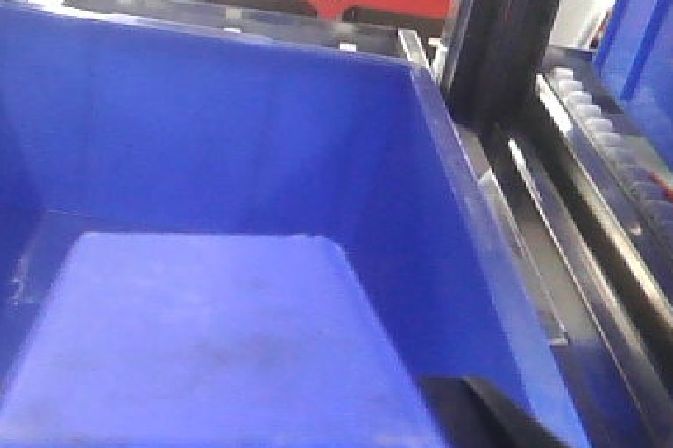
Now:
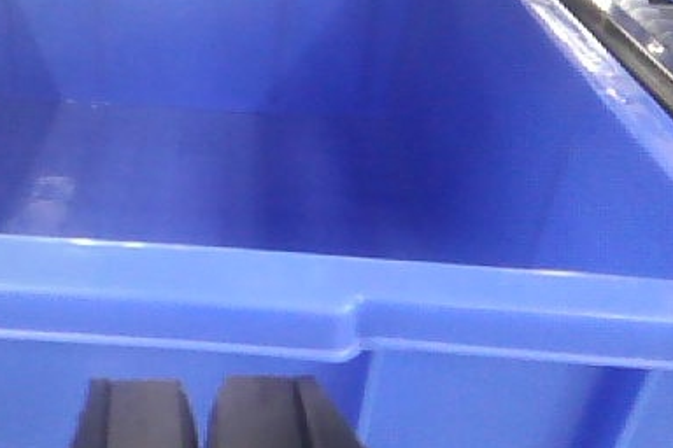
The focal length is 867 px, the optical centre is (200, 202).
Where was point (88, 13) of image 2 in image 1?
[76, 135]
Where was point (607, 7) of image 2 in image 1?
[568, 131]
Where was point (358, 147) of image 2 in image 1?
hidden
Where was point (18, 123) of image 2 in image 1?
[1, 236]
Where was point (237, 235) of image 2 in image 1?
hidden
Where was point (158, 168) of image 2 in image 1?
hidden
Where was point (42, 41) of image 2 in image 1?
[31, 155]
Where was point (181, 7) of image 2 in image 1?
[165, 138]
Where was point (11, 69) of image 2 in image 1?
out of view
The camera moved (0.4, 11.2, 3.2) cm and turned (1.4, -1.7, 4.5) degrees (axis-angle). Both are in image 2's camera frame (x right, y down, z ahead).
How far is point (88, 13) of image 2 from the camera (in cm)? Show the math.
Match in image 1: (76, 135)
Lens distortion: small
With the camera's turn undone = (76, 135) rotated by (-1.4, 1.7, -4.5) degrees = (98, 165)
Parallax in y = 165 - 13 = 152 px
Pixels from centre = 165 - 202 = -37 px
Depth = (focal length * move down - pixels from centre * move ahead) / parallax = (867 * 11.2 - (-37) * 3.2) / 152 = (9710.4 - (-118.4)) / 152 = 9828.8 / 152 = 64.7 cm
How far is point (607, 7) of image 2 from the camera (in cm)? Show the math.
Match in image 1: (568, 131)
Lens distortion: small
With the camera's turn undone = (568, 131) rotated by (-1.4, 1.7, -4.5) degrees = (592, 122)
Parallax in y = 122 - 7 = 115 px
Pixels from centre = 122 - 202 = -80 px
Depth = (focal length * move down - pixels from centre * move ahead) / parallax = (867 * 11.2 - (-80) * 3.2) / 115 = (9710.4 - (-256)) / 115 = 9966.4 / 115 = 86.7 cm
